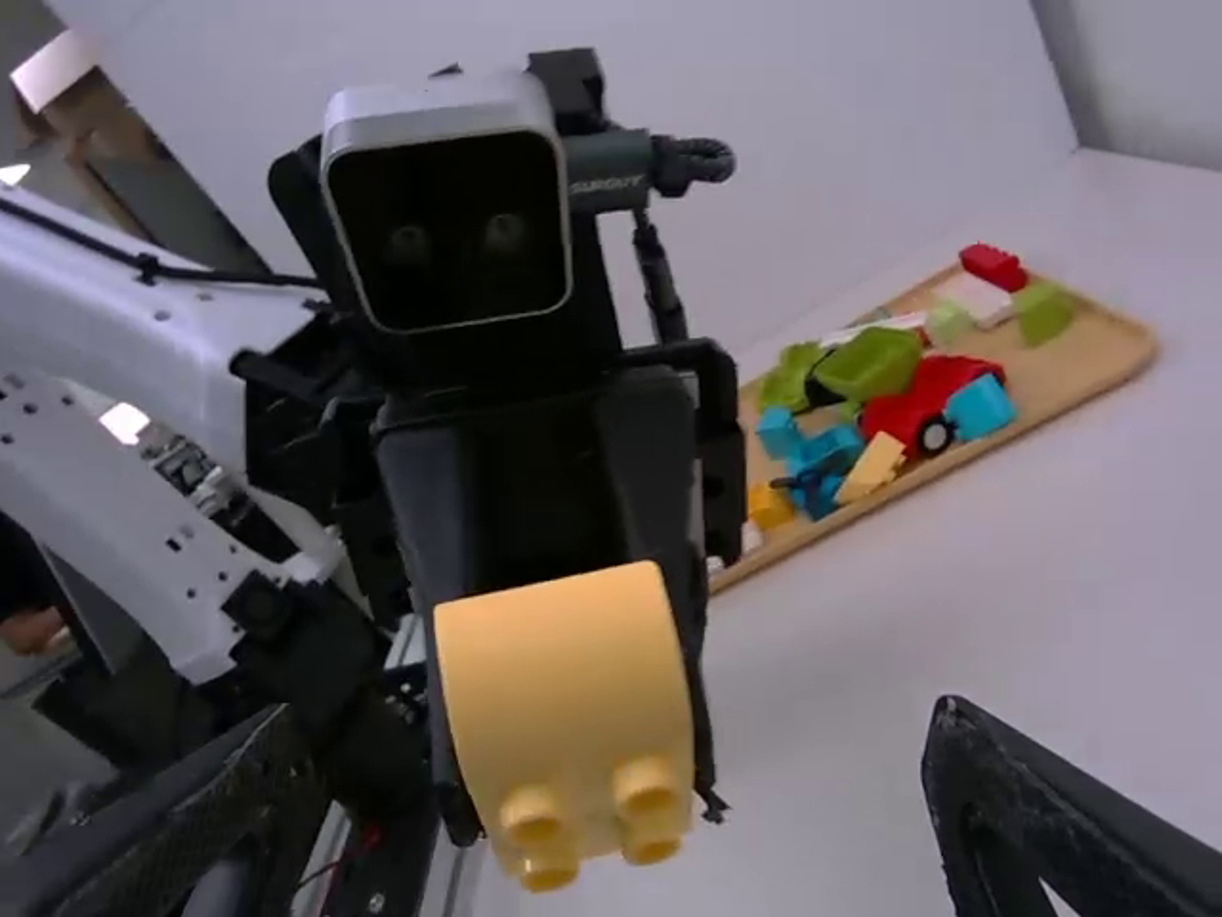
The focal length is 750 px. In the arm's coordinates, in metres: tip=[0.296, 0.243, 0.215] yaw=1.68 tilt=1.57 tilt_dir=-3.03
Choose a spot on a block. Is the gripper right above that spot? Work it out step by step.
Block: at (568, 707)
Spot straight below the gripper: (674, 806)
Gap right in the picture ~ -0.006 m
Gap up in the picture ~ 0.007 m
Picture right, in the arm's axes = (cos(yaw), sin(yaw)) = (cos(1.68), sin(1.68)) = (-0.109, 0.994)
Picture up, in the arm's axes = (-sin(yaw), cos(yaw)) = (-0.994, -0.109)
Move = gap right * picture right + gap up * picture up = -0.006 * (-0.109, 0.994) + 0.007 * (-0.994, -0.109) = (-0.006, -0.007) m
Goal = tip + move = (0.296, 0.243) + (-0.006, -0.007) = (0.290, 0.236) m
Length of the move = sqrt((-0.006)**2 + (-0.007)**2) = 0.009 m
Lined up (within 0.02 m)? 0.009 < 0.02, so yes
